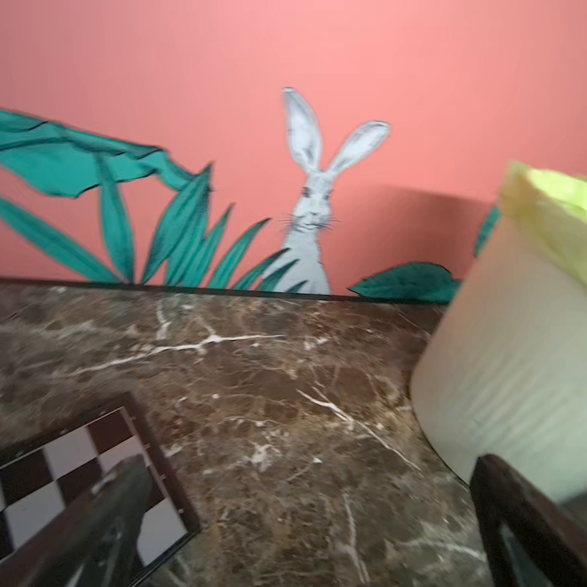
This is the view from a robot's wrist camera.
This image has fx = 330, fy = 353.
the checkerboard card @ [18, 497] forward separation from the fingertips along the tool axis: 9.5 centimeters.
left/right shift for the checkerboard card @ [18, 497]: Left 21.9 centimeters.
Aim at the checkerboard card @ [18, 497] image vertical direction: Down.
